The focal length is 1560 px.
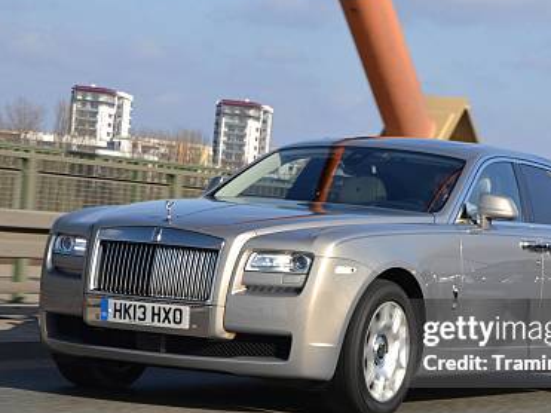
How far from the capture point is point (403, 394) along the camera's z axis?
880 cm

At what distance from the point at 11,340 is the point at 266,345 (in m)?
2.93

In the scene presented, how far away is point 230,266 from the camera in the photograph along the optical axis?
8.15 m

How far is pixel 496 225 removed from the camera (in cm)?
973

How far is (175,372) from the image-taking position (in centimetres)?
1068

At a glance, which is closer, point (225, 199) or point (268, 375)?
point (268, 375)

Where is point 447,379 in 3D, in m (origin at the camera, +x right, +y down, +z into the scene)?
(1.03, 1.04, 9.32)

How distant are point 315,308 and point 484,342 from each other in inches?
66.8

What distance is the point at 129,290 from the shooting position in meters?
8.43

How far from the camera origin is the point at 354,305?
8340mm

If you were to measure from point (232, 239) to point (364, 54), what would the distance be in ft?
62.7

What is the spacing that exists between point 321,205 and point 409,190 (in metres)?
0.62

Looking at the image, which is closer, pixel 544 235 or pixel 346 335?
pixel 346 335

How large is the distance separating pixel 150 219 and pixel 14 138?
2428cm

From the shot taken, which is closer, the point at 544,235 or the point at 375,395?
the point at 375,395

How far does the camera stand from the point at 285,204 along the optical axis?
30.5 feet

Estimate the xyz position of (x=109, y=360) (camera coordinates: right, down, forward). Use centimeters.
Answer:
(-91, 84, 855)

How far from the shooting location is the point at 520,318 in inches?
385

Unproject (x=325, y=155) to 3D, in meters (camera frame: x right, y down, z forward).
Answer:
(0.33, -0.33, 10.05)

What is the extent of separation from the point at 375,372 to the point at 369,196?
4.43 ft

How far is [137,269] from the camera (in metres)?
8.42
